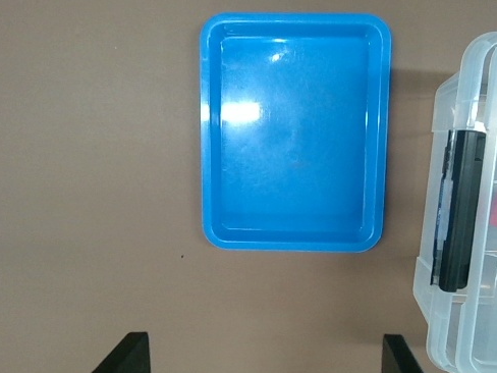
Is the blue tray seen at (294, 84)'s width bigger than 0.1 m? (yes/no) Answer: yes
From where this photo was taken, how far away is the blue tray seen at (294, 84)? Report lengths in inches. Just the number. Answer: 23
